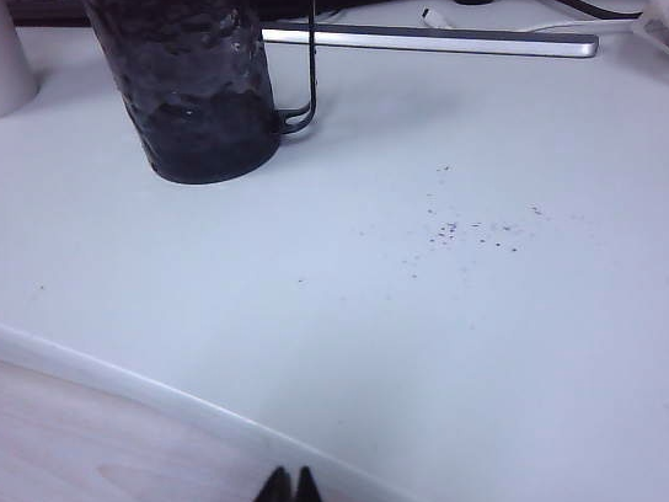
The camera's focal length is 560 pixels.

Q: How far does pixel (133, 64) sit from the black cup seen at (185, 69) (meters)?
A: 0.023 m
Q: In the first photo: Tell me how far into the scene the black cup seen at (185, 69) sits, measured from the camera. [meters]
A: 0.257 m
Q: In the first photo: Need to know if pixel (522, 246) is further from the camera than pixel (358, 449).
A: Yes
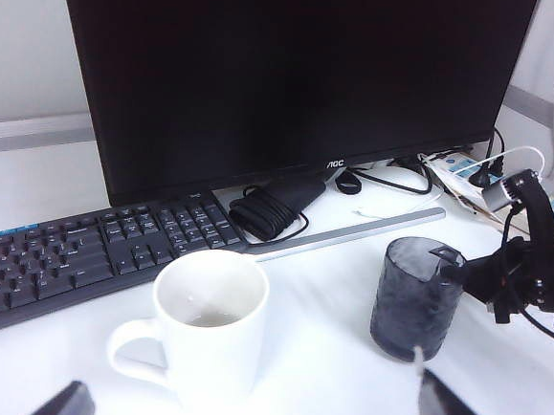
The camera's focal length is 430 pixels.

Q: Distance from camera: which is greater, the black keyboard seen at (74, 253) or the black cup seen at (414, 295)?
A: The black keyboard
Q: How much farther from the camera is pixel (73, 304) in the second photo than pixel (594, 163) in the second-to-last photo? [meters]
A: 0.193 m
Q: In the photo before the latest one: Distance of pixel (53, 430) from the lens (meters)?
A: 0.200 m
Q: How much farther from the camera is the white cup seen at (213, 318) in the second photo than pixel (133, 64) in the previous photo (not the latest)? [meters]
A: 0.133 m
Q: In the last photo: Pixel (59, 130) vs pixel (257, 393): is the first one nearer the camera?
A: No
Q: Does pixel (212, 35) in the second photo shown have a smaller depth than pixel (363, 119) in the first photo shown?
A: No
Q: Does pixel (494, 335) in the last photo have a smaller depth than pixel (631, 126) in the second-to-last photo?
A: No
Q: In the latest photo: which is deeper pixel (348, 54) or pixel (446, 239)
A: Pixel (446, 239)
